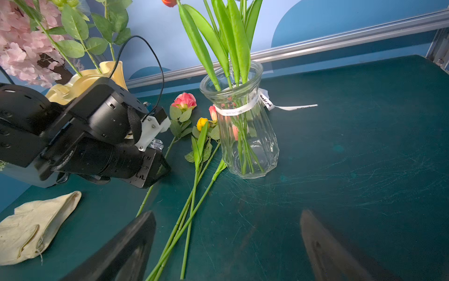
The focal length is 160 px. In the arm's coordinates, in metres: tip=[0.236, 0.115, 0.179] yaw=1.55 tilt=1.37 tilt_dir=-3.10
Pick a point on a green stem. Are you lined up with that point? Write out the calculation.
Green stem: at (195, 183)
Going straight down, the gripper lands: below the picture
Error right in the picture ≈ -0.114 m
Error up in the picture ≈ 0.154 m
Picture right, in the arm's axes = (cos(yaw), sin(yaw)) = (cos(1.55), sin(1.55)) = (0.021, 1.000)
Picture up, in the arm's axes = (-sin(yaw), cos(yaw)) = (-1.000, 0.021)
Move = error right * picture right + error up * picture up = -0.114 * (0.021, 1.000) + 0.154 * (-1.000, 0.021) = (-0.156, -0.111) m
Goal = tip + move = (0.236, 0.115) + (-0.156, -0.111) = (0.080, 0.004) m
Distance to move = sqrt((-0.156)^2 + (-0.111)^2) = 0.191 m
Lined up (within 0.02 m)? 0.191 >= 0.02, so no
